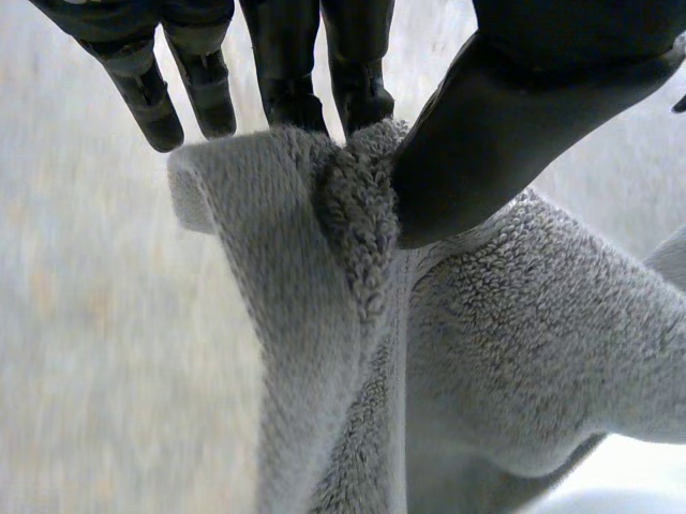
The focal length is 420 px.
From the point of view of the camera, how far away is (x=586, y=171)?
1.085 m

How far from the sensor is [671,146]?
1.312 metres

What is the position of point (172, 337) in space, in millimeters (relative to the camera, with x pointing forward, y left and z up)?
(557, 228, -103)

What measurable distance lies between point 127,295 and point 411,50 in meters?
0.737

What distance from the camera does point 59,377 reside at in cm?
49.1

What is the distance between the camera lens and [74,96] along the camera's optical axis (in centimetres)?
56.9

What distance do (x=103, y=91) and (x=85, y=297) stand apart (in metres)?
0.292

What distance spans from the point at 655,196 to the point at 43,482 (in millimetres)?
1519

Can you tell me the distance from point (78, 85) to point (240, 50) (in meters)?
0.258

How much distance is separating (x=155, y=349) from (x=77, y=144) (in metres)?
0.294

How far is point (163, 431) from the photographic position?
528mm

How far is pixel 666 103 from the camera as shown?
52.73 inches

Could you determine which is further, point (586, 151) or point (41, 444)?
point (586, 151)

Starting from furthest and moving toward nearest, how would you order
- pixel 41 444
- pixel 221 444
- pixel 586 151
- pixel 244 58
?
pixel 586 151 > pixel 244 58 > pixel 221 444 > pixel 41 444

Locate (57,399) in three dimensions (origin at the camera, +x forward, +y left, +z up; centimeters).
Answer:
(48.6, 33.4, -16.3)

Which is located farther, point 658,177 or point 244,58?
point 658,177

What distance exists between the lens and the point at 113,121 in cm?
58.4

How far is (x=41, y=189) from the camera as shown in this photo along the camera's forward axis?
0.527 meters

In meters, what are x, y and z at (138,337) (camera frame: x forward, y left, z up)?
(0.539, 0.264, -0.100)

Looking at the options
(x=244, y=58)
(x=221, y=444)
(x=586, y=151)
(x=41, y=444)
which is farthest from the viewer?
(x=586, y=151)

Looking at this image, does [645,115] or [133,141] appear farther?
[645,115]

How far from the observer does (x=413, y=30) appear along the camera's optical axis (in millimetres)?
904

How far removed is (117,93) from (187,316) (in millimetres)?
334
